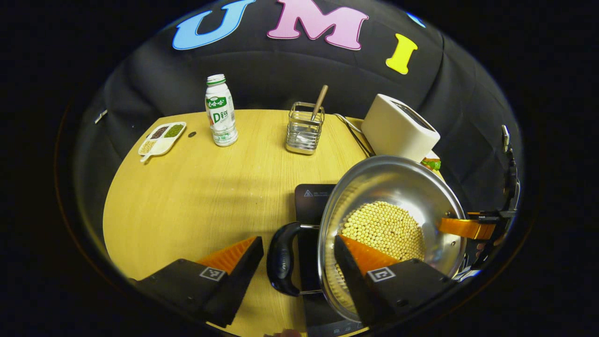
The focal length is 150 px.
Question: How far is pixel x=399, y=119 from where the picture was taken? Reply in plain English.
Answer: In this image, the depth of pixel x=399, y=119 is roughly 269 mm.

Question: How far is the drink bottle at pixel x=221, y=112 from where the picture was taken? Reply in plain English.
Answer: In this image, the depth of the drink bottle at pixel x=221, y=112 is roughly 269 mm.

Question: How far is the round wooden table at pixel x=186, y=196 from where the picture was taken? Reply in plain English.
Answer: In this image, the depth of the round wooden table at pixel x=186, y=196 is roughly 240 mm.

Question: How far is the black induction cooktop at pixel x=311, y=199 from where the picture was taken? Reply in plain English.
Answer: In this image, the depth of the black induction cooktop at pixel x=311, y=199 is roughly 214 mm.

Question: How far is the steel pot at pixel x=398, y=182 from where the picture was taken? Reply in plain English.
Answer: In this image, the depth of the steel pot at pixel x=398, y=182 is roughly 208 mm.

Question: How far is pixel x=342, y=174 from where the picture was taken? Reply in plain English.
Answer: In this image, the depth of pixel x=342, y=174 is roughly 329 mm.

